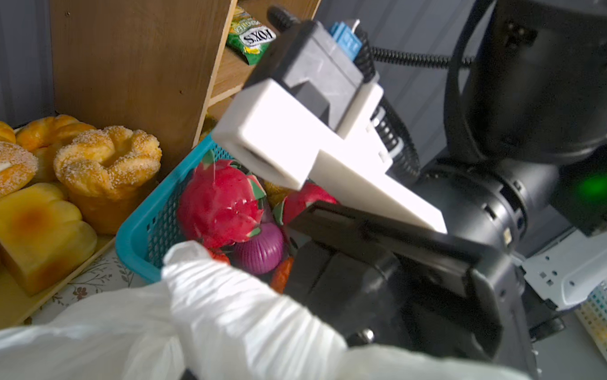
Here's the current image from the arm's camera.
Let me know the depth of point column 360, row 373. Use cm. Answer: 7.0
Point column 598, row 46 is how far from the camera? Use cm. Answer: 10.7
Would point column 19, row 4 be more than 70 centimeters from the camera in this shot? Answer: No.
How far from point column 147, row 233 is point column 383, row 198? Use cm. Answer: 27.4
